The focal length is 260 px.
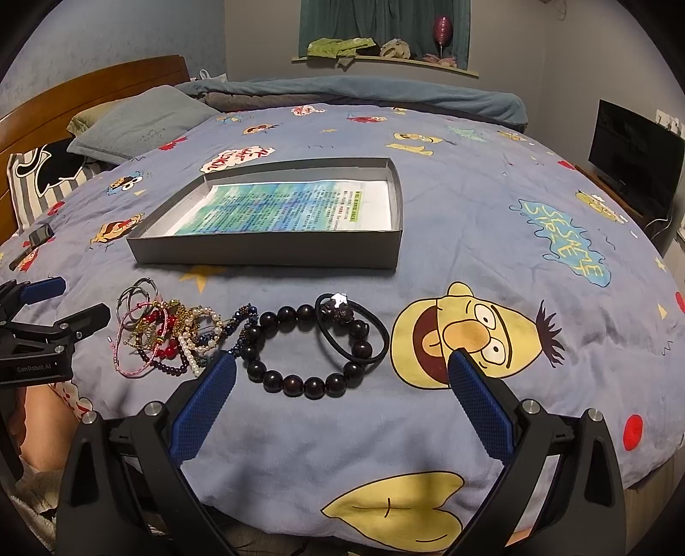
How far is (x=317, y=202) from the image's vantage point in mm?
304

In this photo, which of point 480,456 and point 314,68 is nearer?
point 480,456

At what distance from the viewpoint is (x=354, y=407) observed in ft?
0.525

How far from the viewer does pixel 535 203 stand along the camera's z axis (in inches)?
12.21

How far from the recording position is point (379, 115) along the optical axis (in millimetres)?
813

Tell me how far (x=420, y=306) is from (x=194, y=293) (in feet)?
0.653

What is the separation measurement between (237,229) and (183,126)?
933 mm

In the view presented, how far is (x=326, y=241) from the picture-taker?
0.646 feet

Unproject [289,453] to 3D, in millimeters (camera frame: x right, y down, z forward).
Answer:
(-32, 111, 141)

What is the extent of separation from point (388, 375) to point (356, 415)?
0.116 ft

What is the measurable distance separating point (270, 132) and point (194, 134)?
0.342 meters

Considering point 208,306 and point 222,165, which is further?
point 222,165

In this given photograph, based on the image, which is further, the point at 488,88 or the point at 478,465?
the point at 488,88

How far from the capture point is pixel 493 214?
0.284 meters

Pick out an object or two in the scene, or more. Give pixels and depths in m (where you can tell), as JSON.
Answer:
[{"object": "dark bead bracelet", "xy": [300, 349]}, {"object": "rolled blanket", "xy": [364, 96], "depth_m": 0.996}, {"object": "black monitor", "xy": [634, 146]}, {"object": "black hair tie", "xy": [364, 342]}]

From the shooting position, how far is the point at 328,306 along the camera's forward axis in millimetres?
194

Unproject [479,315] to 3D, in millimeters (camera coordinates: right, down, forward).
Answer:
(110, 27, 184)

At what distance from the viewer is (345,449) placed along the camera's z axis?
0.142 metres
